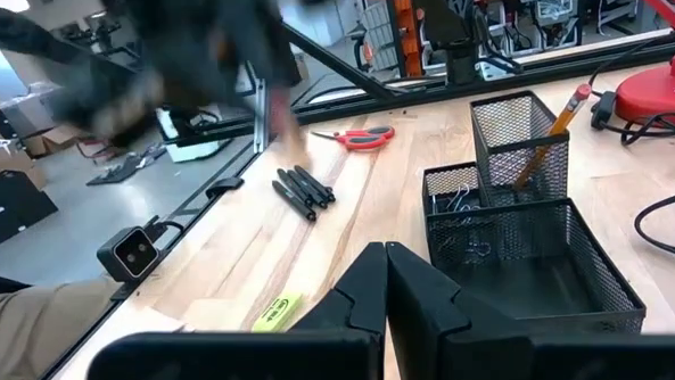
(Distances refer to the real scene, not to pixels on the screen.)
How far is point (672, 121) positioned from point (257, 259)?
45.8cm

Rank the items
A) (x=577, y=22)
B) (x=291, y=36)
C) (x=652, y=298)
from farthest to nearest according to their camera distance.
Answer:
1. (x=577, y=22)
2. (x=291, y=36)
3. (x=652, y=298)

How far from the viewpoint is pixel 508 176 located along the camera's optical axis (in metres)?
0.269

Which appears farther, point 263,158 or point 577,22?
point 577,22

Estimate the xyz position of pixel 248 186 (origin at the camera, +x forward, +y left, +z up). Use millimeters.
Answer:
(568, 136, 6)

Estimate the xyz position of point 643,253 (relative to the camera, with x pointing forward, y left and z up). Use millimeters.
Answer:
(266, -228, -47)

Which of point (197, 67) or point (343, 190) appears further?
point (343, 190)

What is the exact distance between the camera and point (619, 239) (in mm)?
282

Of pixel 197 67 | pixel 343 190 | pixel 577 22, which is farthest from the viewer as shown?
pixel 577 22

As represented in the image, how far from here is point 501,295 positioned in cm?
26.6

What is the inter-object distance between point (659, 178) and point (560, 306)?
191mm

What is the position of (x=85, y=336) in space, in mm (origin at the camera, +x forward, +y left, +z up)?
(361, 246, -143)

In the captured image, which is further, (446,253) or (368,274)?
(446,253)

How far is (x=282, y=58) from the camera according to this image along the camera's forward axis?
0.710ft

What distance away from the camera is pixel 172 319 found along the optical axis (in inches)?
13.76

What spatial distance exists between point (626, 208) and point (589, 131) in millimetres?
161

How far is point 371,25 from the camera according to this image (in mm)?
2674

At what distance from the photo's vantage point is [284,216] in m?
0.457

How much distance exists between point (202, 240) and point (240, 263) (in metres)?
0.092

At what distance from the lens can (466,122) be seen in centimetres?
55.1

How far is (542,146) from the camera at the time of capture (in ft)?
0.812

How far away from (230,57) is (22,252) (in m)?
3.411

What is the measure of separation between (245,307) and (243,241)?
110 mm
